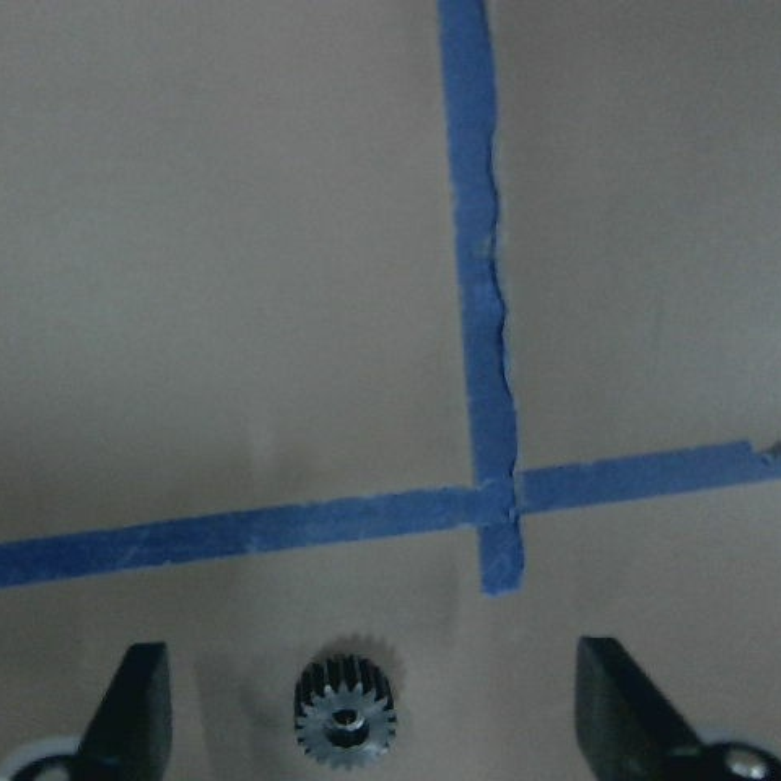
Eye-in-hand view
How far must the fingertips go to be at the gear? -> Distance is 10 millimeters.
